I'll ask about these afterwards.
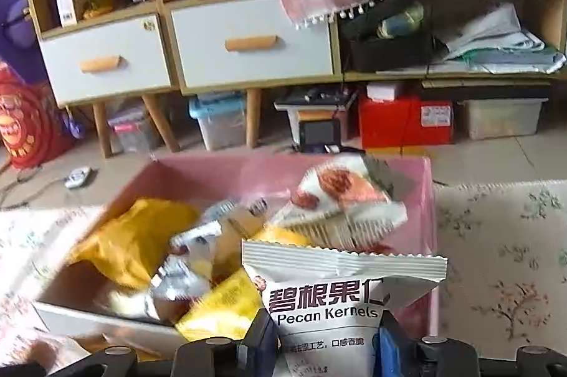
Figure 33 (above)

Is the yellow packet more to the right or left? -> left
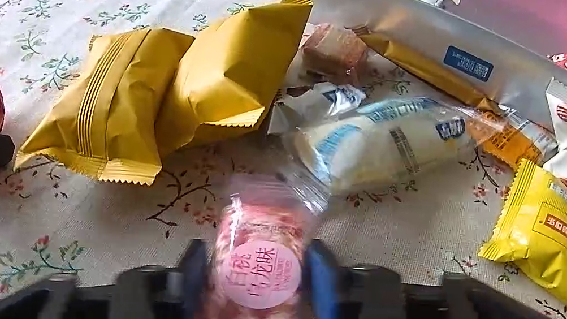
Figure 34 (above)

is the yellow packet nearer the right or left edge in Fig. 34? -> right
